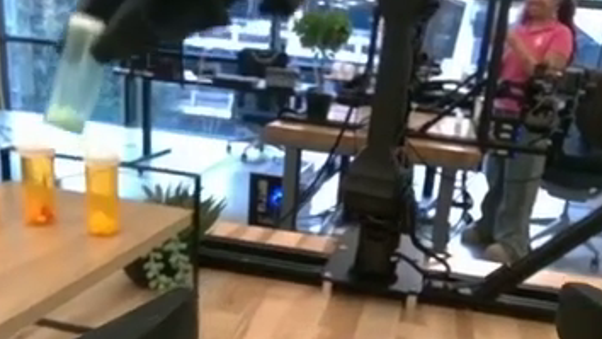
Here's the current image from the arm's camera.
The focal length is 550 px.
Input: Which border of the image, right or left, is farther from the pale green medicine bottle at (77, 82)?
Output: right
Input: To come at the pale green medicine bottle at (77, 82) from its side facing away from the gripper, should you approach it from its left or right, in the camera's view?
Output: left
